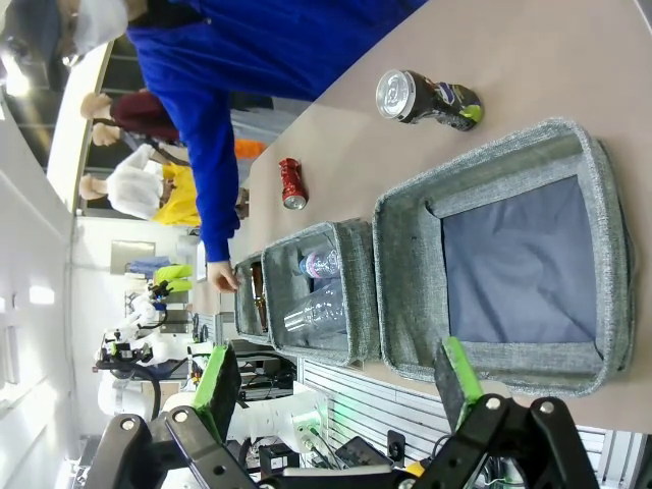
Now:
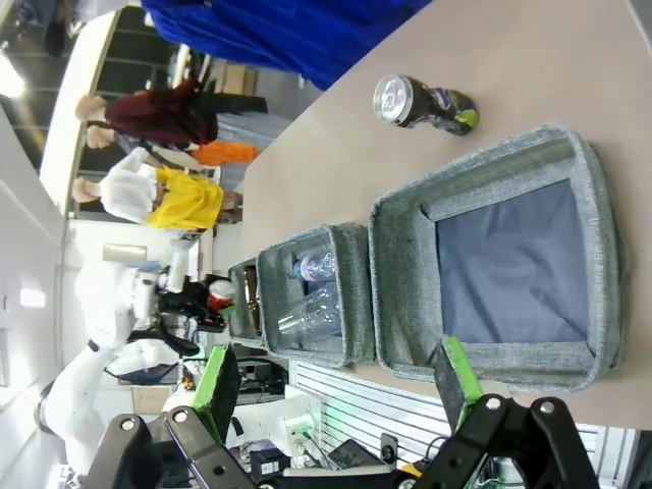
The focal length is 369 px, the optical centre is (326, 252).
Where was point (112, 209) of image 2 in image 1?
[119, 206]
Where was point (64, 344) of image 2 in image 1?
[74, 341]
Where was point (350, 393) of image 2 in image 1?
[358, 390]
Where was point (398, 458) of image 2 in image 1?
[406, 456]
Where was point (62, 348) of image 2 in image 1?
[72, 345]
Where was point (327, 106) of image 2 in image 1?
[330, 103]
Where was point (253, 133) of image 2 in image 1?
[259, 129]
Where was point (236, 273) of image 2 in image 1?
[243, 270]
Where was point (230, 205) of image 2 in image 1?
[238, 200]
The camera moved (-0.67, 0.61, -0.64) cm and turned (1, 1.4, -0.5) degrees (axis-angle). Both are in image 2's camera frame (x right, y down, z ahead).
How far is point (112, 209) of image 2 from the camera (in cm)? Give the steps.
Match in image 1: (119, 206)
Lens distortion: too large to triangulate
Depth ≈ 218.4 cm
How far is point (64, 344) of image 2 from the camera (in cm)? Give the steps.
Match in image 1: (74, 341)
Lens distortion: too large to triangulate
Depth ≈ 434.0 cm
